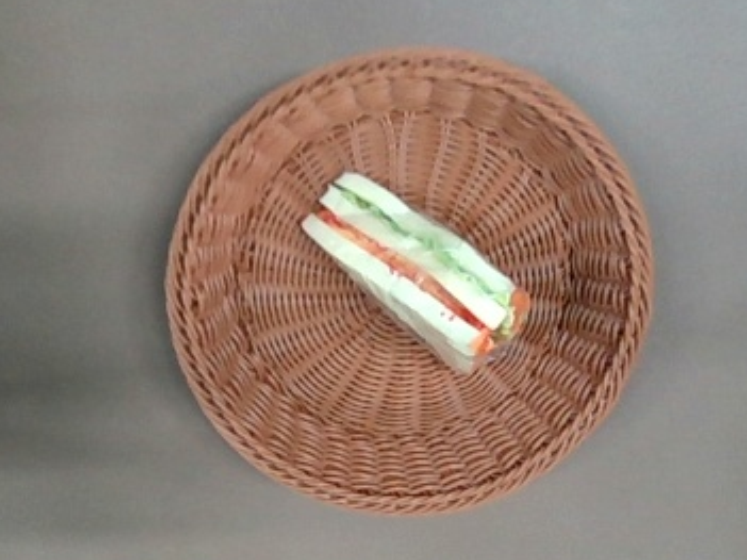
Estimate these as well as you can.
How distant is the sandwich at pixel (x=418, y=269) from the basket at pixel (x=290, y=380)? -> 14.6 cm
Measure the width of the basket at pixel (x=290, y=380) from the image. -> 29.0 cm
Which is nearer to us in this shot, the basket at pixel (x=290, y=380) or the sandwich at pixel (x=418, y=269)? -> the sandwich
